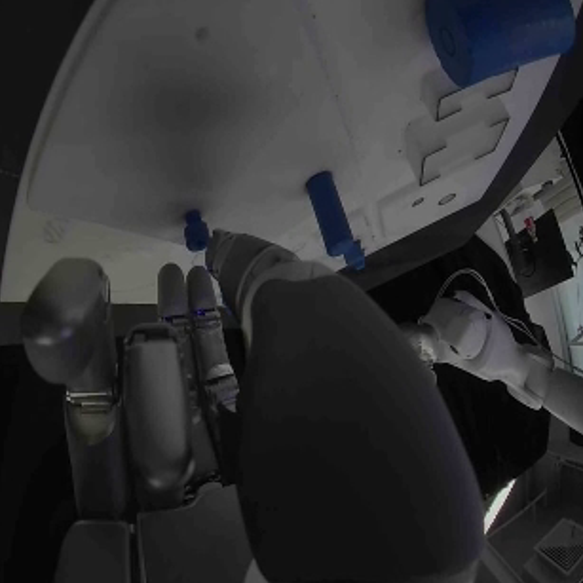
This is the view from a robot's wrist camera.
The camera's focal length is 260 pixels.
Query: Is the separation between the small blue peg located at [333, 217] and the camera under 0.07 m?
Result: no
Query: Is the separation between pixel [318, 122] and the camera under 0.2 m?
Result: yes
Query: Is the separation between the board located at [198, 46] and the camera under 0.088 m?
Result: yes
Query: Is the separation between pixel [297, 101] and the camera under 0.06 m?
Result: no
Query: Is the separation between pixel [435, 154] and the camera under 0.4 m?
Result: yes
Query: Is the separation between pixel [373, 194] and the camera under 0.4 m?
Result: yes
